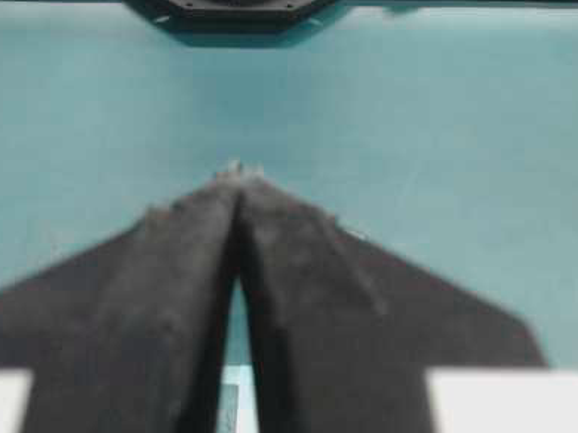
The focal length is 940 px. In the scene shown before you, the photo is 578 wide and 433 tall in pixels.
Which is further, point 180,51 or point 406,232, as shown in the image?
point 180,51

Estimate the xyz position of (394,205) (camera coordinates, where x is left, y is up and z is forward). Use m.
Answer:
(-0.065, 0.007, 0.588)

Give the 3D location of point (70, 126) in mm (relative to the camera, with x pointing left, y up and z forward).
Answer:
(150, 62, 640)

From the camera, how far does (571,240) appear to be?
570mm

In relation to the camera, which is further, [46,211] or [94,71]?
[94,71]

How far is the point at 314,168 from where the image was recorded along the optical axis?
615 mm

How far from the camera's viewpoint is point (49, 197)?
57.2 cm

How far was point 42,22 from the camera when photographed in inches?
30.19

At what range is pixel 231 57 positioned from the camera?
732 mm

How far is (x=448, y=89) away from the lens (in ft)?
2.330

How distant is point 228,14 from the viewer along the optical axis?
2.396 ft

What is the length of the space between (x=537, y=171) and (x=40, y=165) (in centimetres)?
32.3

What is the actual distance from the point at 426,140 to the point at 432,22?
0.629 feet

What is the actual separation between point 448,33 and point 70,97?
32.0cm

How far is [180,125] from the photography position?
647 millimetres

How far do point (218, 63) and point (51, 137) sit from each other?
0.158 metres

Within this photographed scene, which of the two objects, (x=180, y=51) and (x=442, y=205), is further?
(x=180, y=51)

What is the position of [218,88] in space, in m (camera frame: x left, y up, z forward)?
(0.052, 0.095, 0.691)

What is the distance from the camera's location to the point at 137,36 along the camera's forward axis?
2.474 ft

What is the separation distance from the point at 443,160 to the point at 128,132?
213 mm

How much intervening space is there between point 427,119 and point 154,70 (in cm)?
20.8
